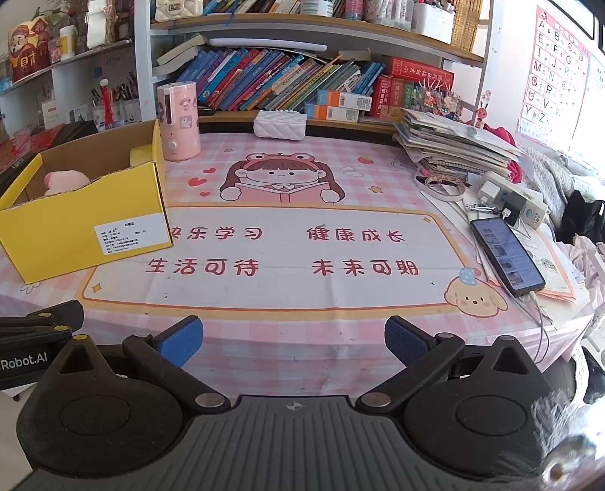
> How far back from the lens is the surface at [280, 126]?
24.1 inches
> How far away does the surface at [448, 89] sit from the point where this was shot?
25.0 inches
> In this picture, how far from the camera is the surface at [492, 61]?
19.3 inches
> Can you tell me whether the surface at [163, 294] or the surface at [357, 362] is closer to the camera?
The surface at [357, 362]
